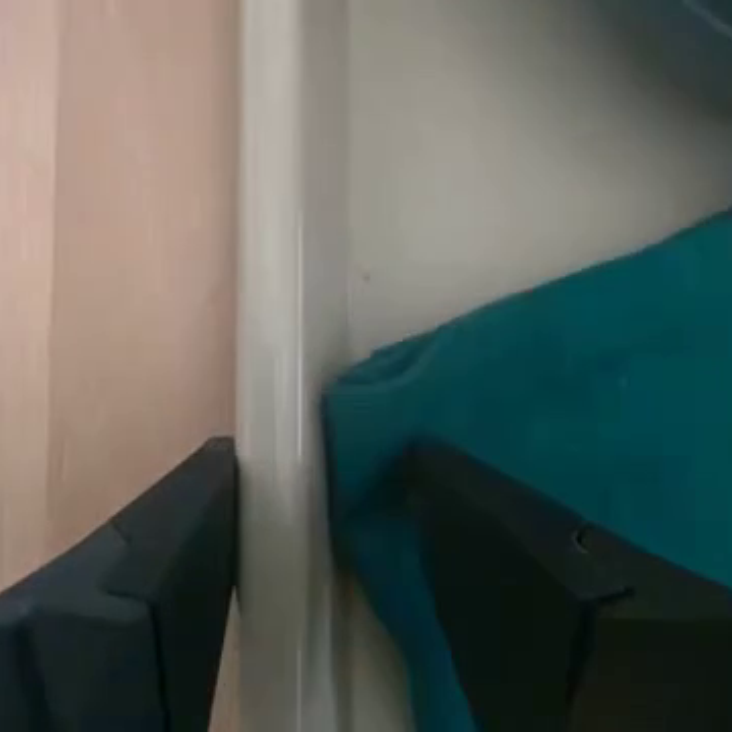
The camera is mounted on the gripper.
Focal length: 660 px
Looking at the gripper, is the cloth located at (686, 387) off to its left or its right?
Right
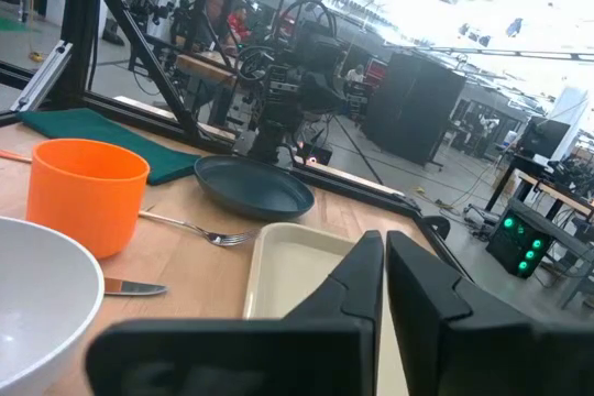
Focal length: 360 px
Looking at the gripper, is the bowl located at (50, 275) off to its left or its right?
Left
